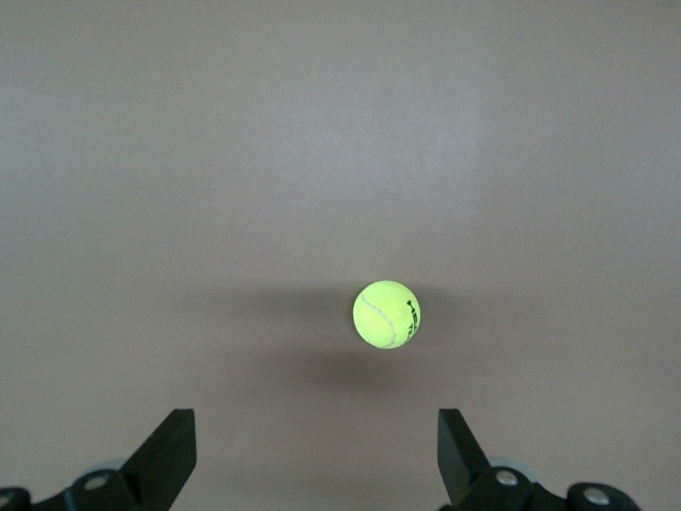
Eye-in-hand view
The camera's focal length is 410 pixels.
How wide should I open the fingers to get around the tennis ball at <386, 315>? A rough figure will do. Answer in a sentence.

The span of the tennis ball at <386, 315> from edge to edge is 7 cm.

